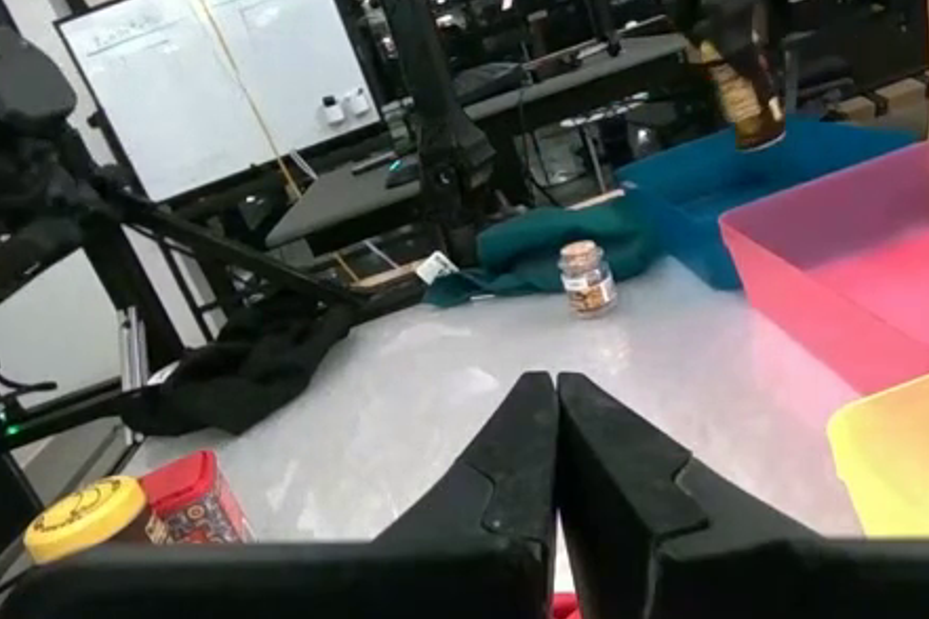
Robot gripper question: is the red boxy tin at pixel 194,504 more than 740 millimetres from the fingertips in a straight line? Answer yes or no.

No.

gripper right or left of the yellow-lidded jar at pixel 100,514?

right

Down or up in the image: which way moves the gripper toward the yellow-lidded jar?

down

